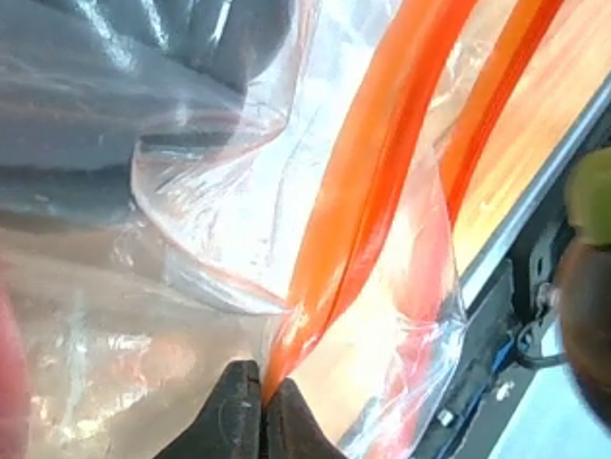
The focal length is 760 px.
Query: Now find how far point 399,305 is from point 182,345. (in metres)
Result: 0.119 metres
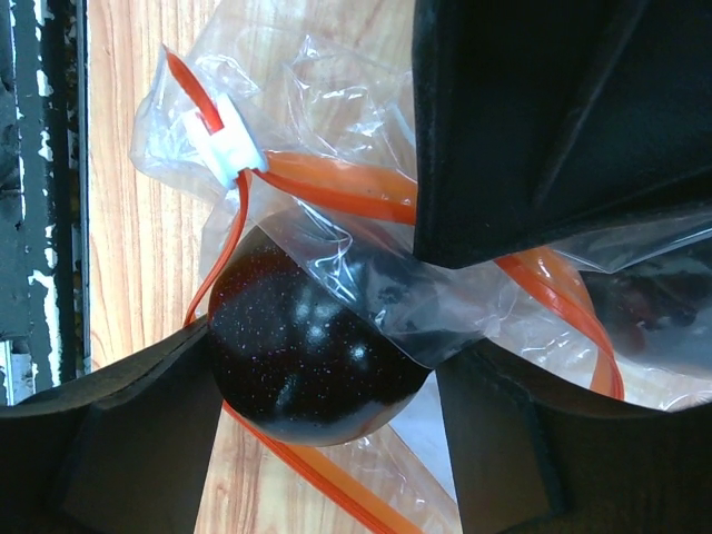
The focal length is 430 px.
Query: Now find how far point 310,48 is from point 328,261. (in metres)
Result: 0.076 metres
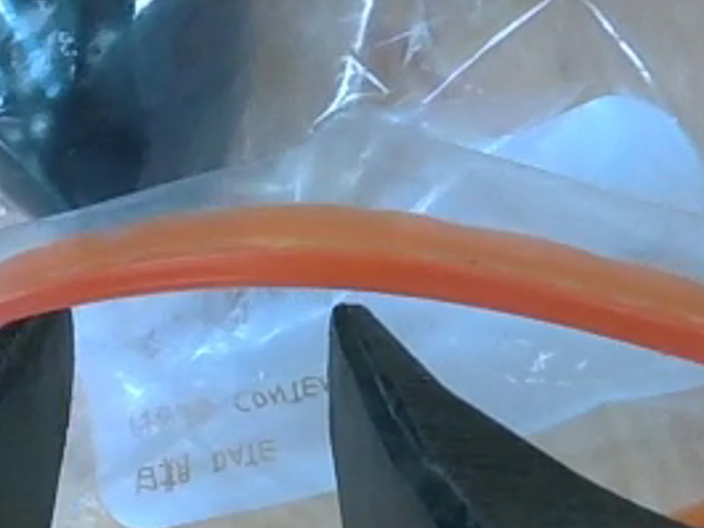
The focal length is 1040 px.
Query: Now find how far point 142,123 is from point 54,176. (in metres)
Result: 0.015 metres
